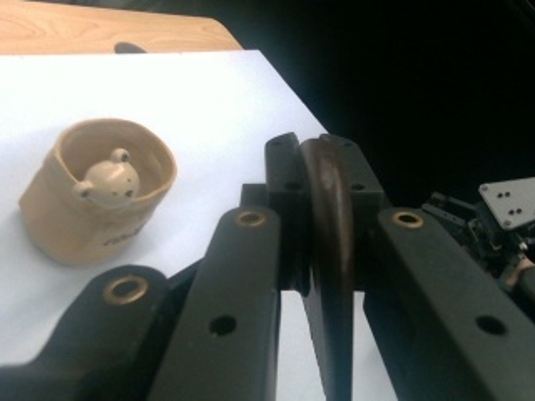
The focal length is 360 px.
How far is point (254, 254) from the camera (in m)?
0.070
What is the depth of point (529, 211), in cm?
33.7
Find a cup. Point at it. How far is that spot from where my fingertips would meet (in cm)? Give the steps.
Where the fingertips would meet: at (300, 184), depth ≈ 10.8 cm
Cup: at (87, 214), depth ≈ 21.4 cm
Forward = object depth - fingertip depth = 21.4 - 10.8 = 10.6 cm
Right of the fingertips ≈ -12.1 cm
Down from the fingertips ≈ 1.3 cm
Distance = √(forward² + right² + down²) = √(10.6² + (-12.1)² + 1.3²) = 16.1 cm
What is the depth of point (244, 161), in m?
0.444
